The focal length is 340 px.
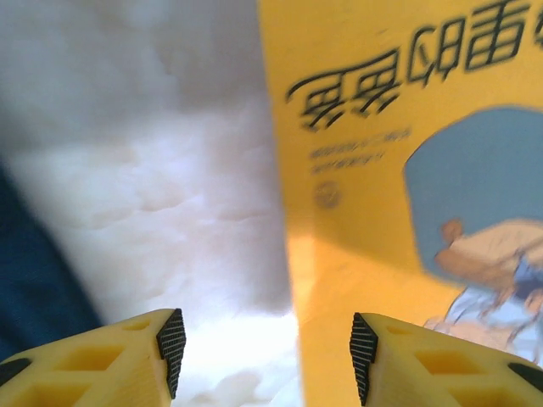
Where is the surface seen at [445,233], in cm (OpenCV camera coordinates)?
(6.1, 0.9, 11.3)

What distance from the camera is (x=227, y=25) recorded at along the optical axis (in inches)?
6.07

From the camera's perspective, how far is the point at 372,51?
0.333 feet

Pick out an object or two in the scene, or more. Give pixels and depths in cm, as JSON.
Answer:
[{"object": "worktop", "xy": [170, 170], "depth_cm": 16.0}, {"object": "cover", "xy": [382, 170], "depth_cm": 11.2}]

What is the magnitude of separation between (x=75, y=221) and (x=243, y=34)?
118 millimetres

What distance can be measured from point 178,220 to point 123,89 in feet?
0.21

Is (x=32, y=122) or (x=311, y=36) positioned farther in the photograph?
(x=32, y=122)

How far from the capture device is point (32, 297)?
0.499 ft

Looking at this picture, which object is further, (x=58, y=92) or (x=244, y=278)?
(x=244, y=278)

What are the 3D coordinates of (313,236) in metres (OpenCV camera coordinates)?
(0.018, 0.011, 0.125)

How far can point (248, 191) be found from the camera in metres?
0.17

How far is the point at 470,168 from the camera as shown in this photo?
0.344 feet

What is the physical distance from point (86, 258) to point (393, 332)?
14.1cm

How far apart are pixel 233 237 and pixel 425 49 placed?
11.8cm

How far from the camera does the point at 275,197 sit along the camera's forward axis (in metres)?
0.17

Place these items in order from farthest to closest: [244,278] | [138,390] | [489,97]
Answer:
[244,278]
[489,97]
[138,390]

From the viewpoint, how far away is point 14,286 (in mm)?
149

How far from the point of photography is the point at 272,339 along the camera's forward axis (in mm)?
191
